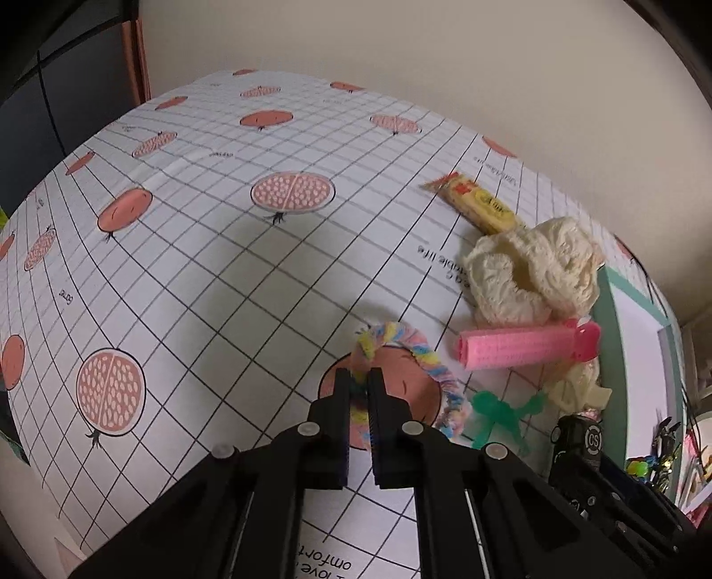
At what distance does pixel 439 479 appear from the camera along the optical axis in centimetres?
5.8

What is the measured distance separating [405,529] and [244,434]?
102 millimetres

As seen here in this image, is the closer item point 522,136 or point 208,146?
point 208,146

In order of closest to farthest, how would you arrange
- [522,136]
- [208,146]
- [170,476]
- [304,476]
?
[304,476]
[170,476]
[208,146]
[522,136]

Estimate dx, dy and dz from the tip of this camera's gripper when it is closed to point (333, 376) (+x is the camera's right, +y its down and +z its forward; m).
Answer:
(-0.012, 0.004, 0.018)

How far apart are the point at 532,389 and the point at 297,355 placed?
162 mm

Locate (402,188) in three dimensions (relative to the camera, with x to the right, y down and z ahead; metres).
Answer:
(0.045, -0.110, 0.237)

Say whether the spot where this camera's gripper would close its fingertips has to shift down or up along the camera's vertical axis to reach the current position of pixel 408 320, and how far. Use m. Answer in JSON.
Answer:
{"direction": "up", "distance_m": 0.026}

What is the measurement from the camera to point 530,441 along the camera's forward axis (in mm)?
140

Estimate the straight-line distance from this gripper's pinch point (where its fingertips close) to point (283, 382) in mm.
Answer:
41

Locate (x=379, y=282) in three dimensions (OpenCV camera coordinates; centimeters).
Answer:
(1.6, -1.6, 18.2)

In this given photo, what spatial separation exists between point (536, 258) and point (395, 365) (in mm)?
117

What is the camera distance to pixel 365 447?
0.128 m

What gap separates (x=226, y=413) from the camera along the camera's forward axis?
0.421ft

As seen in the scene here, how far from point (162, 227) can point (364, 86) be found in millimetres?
436

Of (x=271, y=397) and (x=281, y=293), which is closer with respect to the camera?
(x=271, y=397)

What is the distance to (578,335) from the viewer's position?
132 mm

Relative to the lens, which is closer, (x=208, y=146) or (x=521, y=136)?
(x=208, y=146)

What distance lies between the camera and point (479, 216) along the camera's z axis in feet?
0.686

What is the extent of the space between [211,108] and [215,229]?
0.307 m

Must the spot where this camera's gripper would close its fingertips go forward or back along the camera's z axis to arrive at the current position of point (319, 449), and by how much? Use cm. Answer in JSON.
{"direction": "back", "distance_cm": 5.5}

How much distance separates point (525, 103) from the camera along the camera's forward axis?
291 mm

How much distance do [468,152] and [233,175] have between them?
298mm

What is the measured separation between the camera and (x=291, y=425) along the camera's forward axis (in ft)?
0.431

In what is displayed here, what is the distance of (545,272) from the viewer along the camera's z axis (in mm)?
149

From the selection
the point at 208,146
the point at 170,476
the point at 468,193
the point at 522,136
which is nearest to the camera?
the point at 170,476

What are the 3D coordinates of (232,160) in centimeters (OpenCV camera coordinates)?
(-12.6, -15.0, 23.2)
